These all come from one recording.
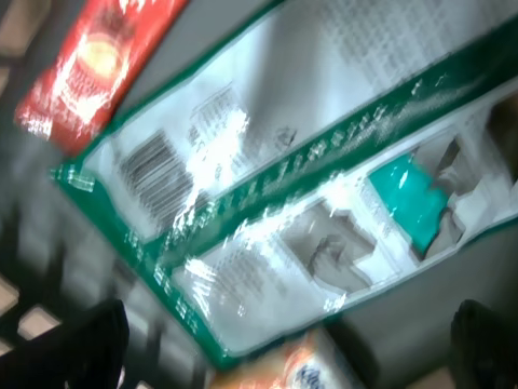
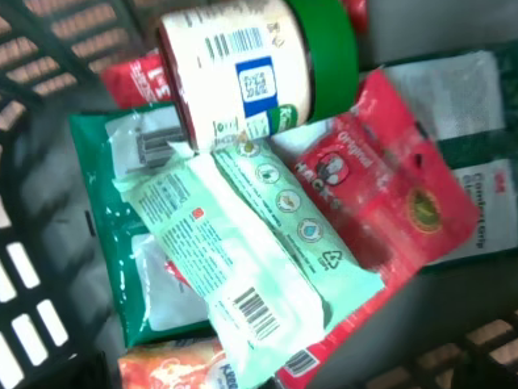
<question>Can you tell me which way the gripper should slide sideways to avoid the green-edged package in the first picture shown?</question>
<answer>left</answer>
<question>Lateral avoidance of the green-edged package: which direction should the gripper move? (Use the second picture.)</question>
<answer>right</answer>
